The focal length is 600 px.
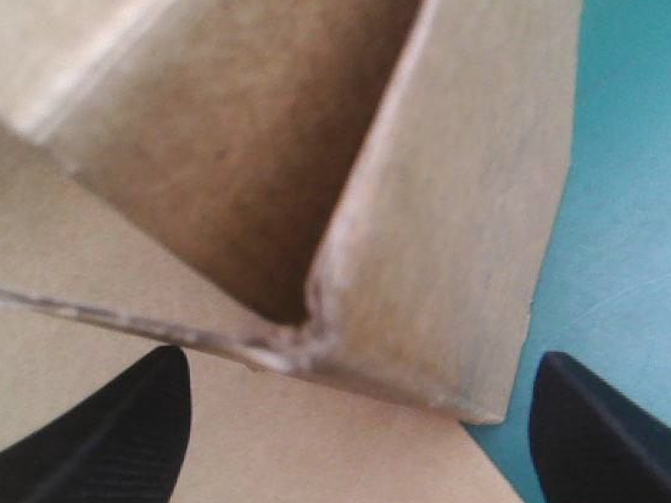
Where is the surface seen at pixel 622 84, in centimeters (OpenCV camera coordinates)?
(11.5, -6.7, 23.7)

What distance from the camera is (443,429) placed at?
0.22m

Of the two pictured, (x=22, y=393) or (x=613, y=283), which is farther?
(x=22, y=393)

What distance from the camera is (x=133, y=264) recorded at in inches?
10.86

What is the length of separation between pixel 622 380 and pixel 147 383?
172mm

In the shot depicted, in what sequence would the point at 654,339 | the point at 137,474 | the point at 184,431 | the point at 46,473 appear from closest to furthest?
the point at 46,473
the point at 137,474
the point at 184,431
the point at 654,339

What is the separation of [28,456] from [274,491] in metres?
0.16

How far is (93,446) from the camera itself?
84mm

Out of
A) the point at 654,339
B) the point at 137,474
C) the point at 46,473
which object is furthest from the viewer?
the point at 654,339

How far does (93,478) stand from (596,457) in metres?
0.07

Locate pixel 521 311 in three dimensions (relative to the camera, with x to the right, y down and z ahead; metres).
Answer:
(0.062, 0.020, 0.199)

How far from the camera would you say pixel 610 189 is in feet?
0.75

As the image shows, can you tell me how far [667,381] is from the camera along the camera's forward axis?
206mm

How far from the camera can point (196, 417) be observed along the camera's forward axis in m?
0.25

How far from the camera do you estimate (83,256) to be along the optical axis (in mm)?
285

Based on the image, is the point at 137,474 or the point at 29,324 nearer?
the point at 137,474

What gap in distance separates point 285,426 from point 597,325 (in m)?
0.12

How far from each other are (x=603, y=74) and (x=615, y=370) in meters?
0.12

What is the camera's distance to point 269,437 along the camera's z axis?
0.24m

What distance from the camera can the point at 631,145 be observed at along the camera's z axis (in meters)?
0.23

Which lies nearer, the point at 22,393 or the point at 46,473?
the point at 46,473

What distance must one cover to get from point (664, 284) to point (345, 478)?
13.5 cm

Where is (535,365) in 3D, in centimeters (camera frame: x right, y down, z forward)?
(7.3, 4.2, 21.9)
